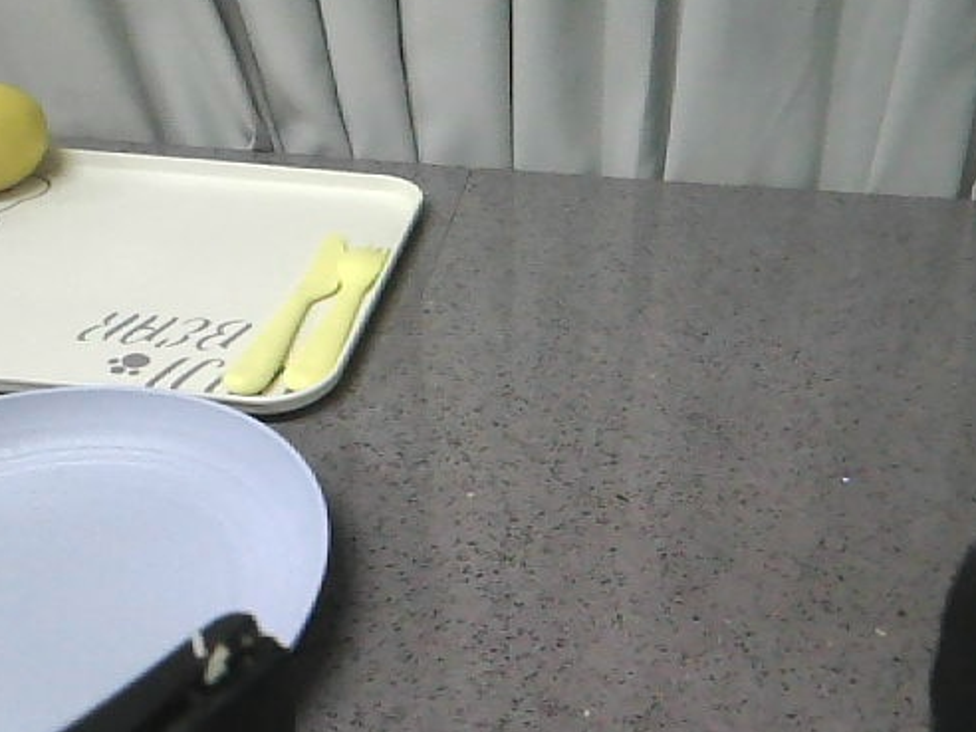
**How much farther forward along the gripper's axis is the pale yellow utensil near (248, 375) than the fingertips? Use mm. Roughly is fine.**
about 363 millimetres

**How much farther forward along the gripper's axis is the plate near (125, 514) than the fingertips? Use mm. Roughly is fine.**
about 268 millimetres

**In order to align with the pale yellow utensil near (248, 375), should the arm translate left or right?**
left

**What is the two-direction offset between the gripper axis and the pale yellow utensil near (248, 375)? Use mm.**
173 millimetres left, 85 millimetres down

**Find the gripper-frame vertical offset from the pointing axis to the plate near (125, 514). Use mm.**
114 millimetres down

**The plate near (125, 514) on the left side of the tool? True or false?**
true

